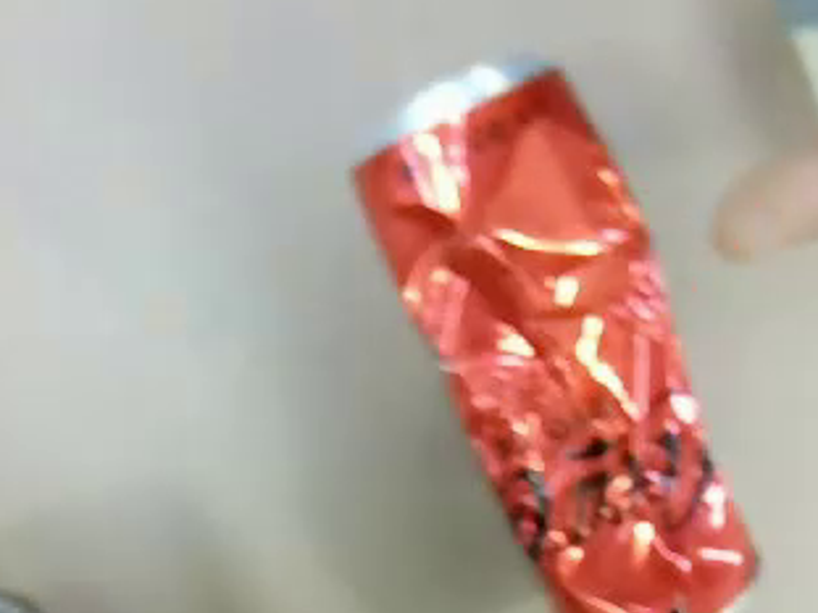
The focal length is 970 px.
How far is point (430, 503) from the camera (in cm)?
23.4
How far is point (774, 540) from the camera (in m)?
0.238
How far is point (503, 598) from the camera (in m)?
0.237
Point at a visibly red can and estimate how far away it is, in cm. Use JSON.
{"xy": [503, 211], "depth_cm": 18.0}
